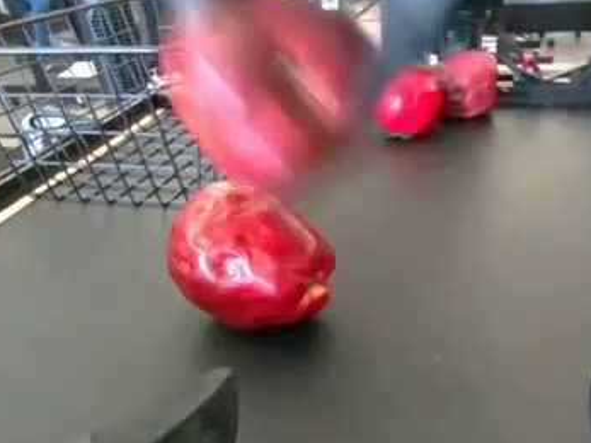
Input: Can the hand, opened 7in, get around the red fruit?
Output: Yes
